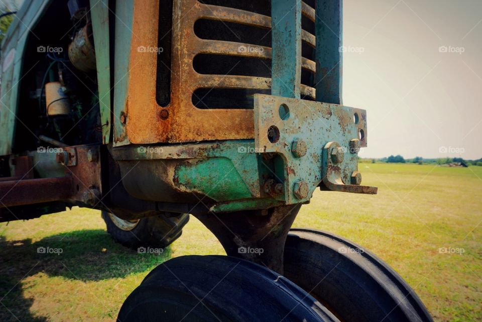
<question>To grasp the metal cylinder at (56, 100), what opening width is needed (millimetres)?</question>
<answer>93</answer>
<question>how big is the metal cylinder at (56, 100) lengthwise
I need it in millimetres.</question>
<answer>138</answer>
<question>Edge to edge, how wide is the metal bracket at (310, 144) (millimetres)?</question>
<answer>364</answer>
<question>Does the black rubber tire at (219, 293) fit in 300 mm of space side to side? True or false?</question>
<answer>True.</answer>
